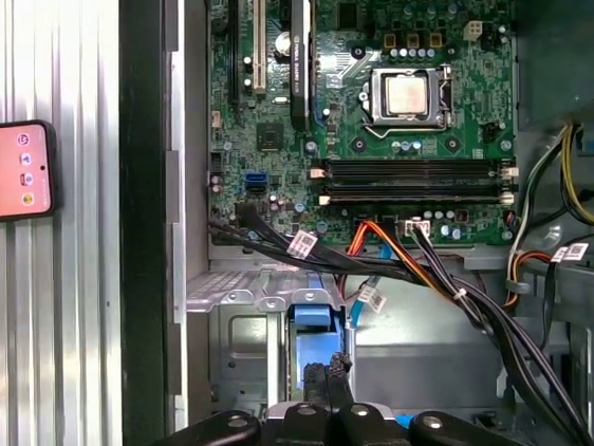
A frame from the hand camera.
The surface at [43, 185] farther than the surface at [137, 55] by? Depth difference is 6.4 inches.
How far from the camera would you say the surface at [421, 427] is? The depth is 4.2 inches.
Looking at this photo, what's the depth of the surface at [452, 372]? 13.9 inches from the camera.
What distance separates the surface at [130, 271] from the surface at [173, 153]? It comes to 2.1 inches.
